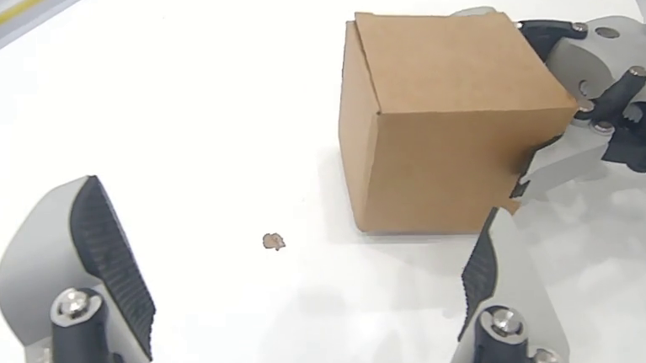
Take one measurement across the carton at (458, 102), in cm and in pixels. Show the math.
Physical span ≈ 11.1 cm
Edges: (458, 13), (458, 233)
Span in the image = 233 − 13 = 220 px
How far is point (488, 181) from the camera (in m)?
0.188
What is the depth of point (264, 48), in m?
0.374
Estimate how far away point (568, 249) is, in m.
0.218
